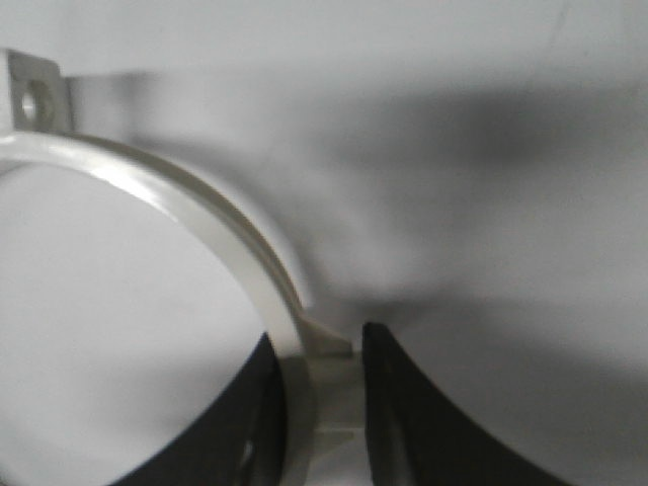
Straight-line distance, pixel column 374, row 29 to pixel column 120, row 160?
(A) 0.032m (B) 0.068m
(B) 0.068m
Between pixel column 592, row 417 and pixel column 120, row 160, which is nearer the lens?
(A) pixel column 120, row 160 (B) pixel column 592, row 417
(A) pixel column 120, row 160
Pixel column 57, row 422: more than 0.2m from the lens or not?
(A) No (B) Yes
(A) No
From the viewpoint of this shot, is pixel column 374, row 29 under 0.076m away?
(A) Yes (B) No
(B) No
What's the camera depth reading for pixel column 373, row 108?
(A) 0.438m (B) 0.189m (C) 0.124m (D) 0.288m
(C) 0.124m
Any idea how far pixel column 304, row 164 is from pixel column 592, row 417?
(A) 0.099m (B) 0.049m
(A) 0.099m
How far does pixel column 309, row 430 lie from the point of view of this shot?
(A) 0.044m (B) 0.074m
(B) 0.074m
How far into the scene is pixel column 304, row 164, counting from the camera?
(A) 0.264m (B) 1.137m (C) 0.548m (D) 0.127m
(D) 0.127m
